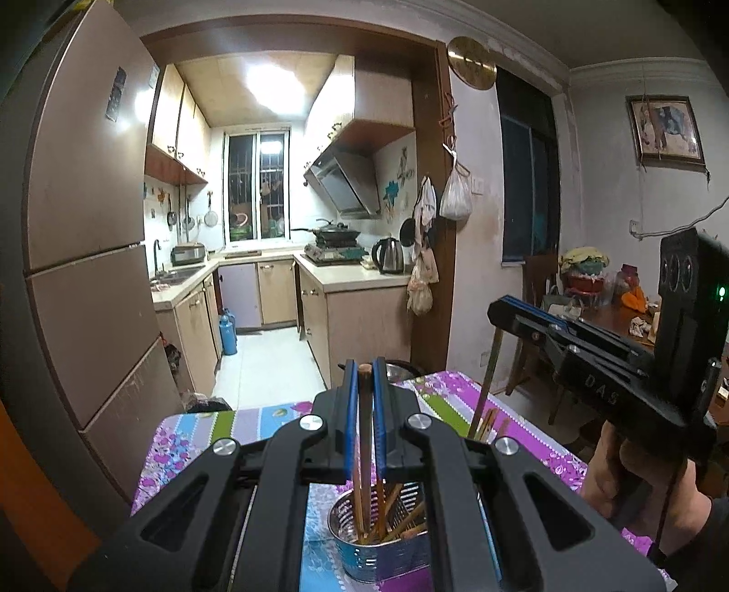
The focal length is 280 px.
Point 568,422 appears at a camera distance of 1.27 m.
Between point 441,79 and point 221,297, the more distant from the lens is point 221,297.
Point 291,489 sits 0.05 m from the camera.
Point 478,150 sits 1.19 m from the camera.
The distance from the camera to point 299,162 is 2.91 m.
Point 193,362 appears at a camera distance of 1.37 m.
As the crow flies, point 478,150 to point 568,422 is 1.66 m.
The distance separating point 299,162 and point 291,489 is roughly 3.39 m.
